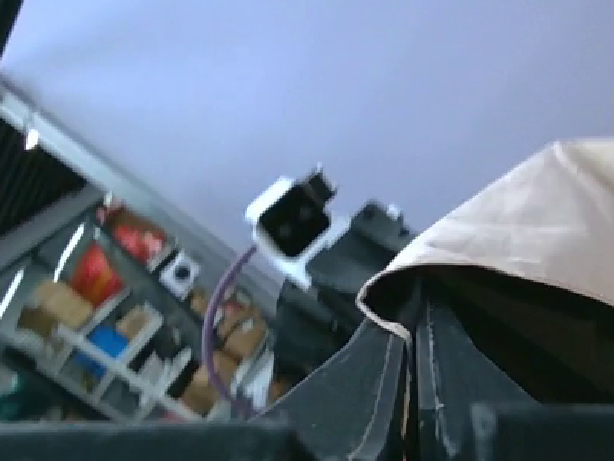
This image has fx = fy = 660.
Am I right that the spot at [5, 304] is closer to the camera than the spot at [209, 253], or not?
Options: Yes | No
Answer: No
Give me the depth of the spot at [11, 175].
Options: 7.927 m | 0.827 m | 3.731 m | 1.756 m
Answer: 3.731 m
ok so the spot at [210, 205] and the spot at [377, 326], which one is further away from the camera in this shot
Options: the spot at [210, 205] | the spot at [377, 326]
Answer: the spot at [210, 205]
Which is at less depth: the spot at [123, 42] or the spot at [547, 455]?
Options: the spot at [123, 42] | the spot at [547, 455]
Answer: the spot at [547, 455]
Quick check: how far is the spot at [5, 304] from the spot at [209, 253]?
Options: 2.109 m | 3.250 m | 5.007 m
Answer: 3.250 m
